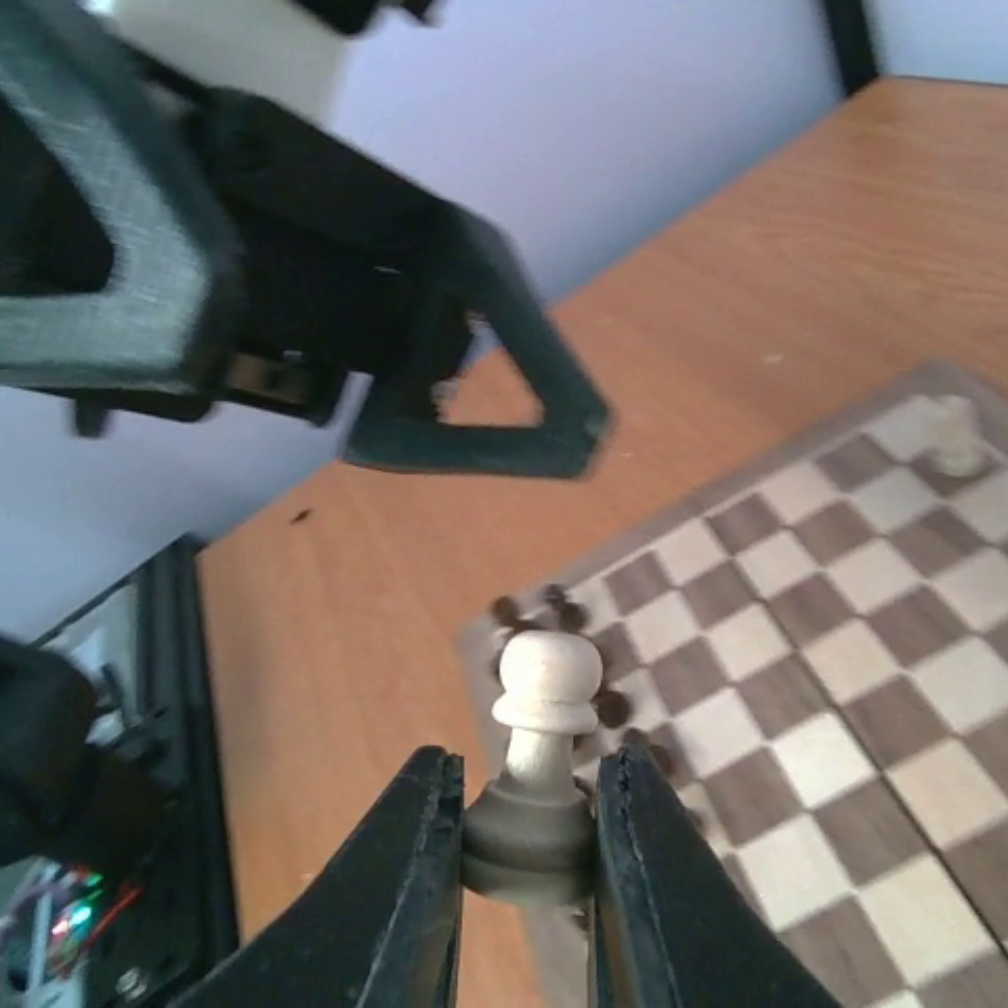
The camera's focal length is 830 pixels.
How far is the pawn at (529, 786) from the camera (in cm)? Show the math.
Real size ≈ 2.8 cm
Opposite edges: (525, 904), (536, 631)
Size in pixels = √((536 − 525)² + (904 − 631)²) = 273 px
Distance from the camera = focal length × real size ÷ size in pixels = 830 × 2.8 ÷ 273 = 8.5 cm
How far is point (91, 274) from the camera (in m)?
0.142
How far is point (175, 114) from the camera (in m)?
0.157
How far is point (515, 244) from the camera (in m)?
0.712
